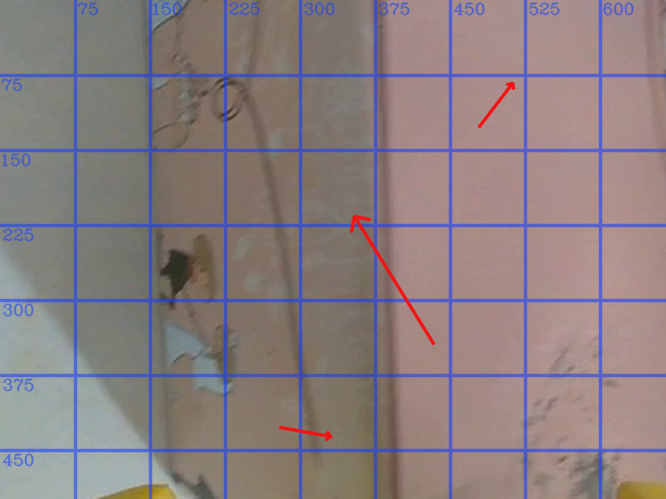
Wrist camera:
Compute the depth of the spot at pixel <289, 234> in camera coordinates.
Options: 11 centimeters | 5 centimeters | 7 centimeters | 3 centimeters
11 centimeters
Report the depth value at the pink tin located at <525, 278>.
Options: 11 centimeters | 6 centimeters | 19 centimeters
11 centimeters
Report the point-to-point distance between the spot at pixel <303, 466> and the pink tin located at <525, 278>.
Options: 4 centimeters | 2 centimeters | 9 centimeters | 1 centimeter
4 centimeters
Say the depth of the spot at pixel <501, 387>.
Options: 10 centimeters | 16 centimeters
10 centimeters
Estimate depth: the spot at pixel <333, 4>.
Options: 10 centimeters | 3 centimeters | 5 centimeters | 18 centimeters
10 centimeters
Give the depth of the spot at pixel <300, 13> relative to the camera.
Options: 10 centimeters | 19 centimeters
10 centimeters
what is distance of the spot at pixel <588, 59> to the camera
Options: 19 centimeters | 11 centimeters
11 centimeters
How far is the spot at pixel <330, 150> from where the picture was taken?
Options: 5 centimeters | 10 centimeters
10 centimeters
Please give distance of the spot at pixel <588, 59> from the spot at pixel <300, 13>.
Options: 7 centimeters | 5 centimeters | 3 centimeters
5 centimeters
